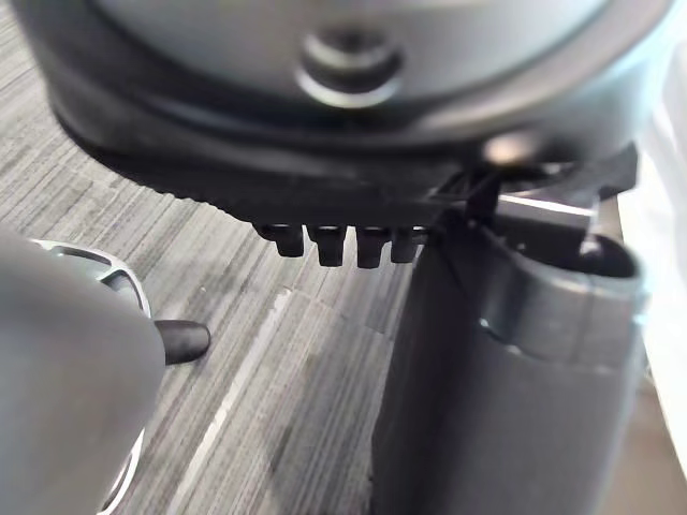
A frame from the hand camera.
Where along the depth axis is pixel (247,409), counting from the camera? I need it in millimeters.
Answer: 562 mm or so.
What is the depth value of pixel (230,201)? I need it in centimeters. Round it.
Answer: Maybe 7 cm.
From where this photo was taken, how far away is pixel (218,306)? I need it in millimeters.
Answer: Around 588 mm.
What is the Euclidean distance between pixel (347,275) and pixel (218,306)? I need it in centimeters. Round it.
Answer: That's roughly 26 cm.
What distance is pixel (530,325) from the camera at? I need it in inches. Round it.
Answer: It's 2 in away.
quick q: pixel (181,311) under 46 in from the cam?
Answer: yes
